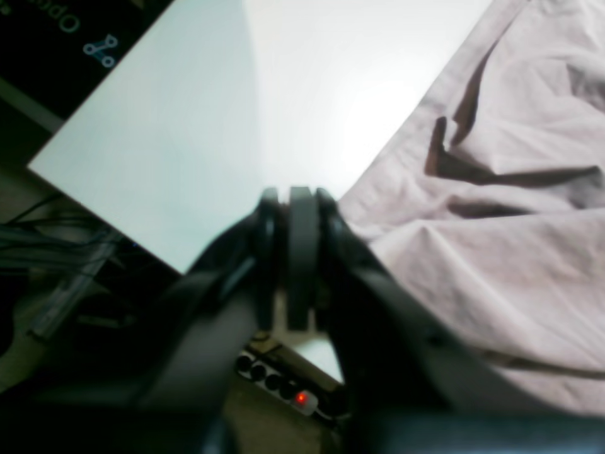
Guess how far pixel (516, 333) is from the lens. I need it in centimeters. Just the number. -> 21.4
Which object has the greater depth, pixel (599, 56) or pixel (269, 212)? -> pixel (599, 56)
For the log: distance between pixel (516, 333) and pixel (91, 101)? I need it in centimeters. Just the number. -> 29.9
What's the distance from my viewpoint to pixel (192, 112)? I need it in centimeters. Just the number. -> 21.5
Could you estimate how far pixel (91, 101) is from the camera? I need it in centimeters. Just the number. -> 20.7
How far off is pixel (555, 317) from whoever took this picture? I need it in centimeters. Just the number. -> 21.9
